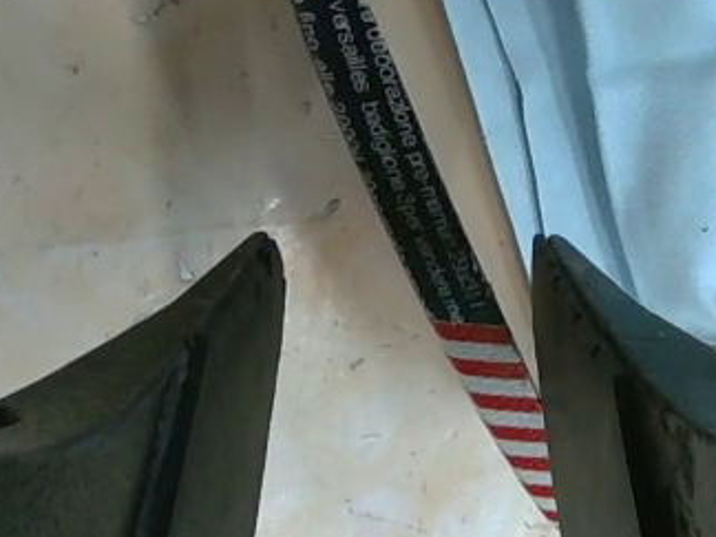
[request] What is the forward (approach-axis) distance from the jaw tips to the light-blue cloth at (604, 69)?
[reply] 1.6 inches
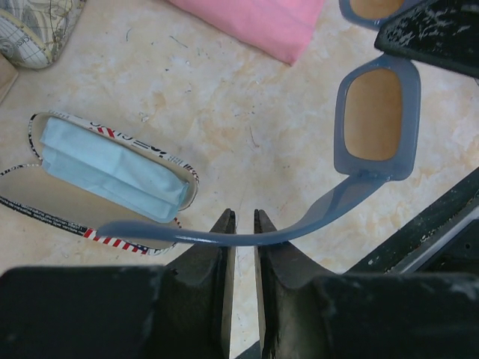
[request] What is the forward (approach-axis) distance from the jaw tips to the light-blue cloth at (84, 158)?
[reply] 4.2 inches
